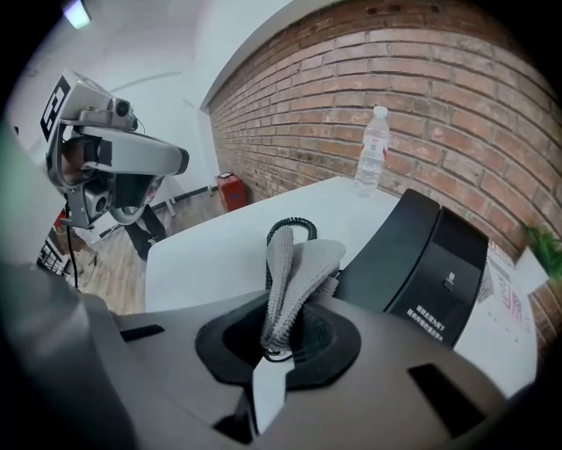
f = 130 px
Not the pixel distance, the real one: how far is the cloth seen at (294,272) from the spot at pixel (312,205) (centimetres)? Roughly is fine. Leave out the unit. 22
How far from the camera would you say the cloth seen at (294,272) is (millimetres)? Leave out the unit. 100
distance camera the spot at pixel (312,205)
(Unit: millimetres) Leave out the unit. 296
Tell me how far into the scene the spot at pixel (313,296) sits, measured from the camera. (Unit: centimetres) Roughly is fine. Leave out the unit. 8
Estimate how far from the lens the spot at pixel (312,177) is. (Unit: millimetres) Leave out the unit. 602
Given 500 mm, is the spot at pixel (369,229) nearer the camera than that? yes
